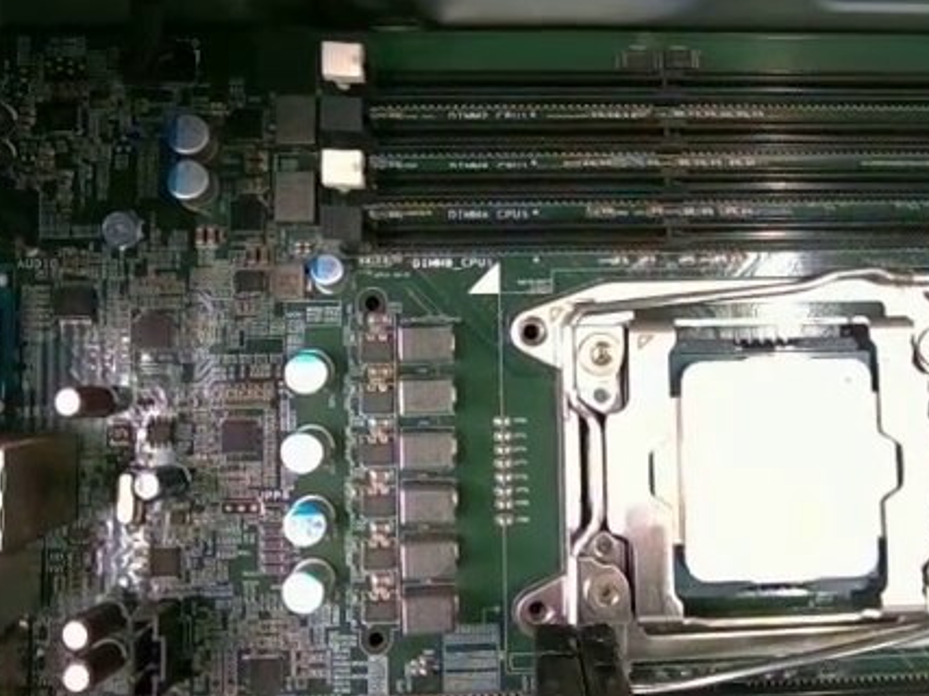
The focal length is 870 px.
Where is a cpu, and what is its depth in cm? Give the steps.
Location: (784, 473)
Endpoints: (786, 351), (790, 583)
Size in the image = √((790 - 786)² + (583 - 351)²) = 232 px
True size ≈ 4.5 cm
Distance = focal length · true size / size in the image = 870 · 4.5 / 232 = 16.9 cm
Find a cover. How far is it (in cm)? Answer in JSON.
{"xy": [610, 464], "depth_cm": 16.8}
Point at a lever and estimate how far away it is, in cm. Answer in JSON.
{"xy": [769, 664], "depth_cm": 17.1}
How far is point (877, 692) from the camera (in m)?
0.170
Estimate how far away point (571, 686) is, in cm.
12.8
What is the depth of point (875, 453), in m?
0.170
